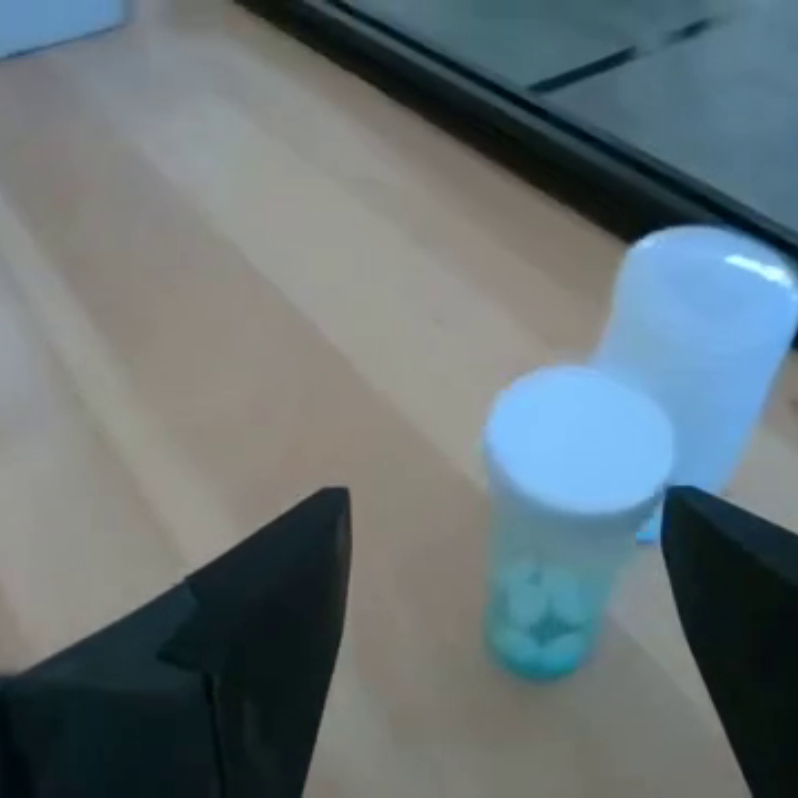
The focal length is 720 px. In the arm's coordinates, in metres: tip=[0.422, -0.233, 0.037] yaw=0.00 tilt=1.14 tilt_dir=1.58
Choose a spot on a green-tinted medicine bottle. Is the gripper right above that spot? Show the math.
Green-tinted medicine bottle: pixel (553, 544)
Where the gripper would land: (524, 514)
Error right in the image ≈ 0.004 m
Error up in the image ≈ -0.007 m
Image right, in the arm's axes = (cos(yaw), sin(yaw)) = (cos(0.00), sin(0.00)) = (1.000, 0.000)
Image up, in the arm's axes = (-sin(yaw), cos(yaw)) = (0.000, 1.000)
Move = error right × image right + error up × image up = 0.004 × (1.000, 0.000) + (-0.007) × (0.000, 1.000) = (0.004, -0.007) m
Target = tip + move = (0.422, -0.233) + (0.004, -0.007) = (0.426, -0.240) m
Distance to move = √(0.004² + (-0.007)²) = 0.008 m
Lined up (within 0.02 m)? 0.008 < 0.02, so yes
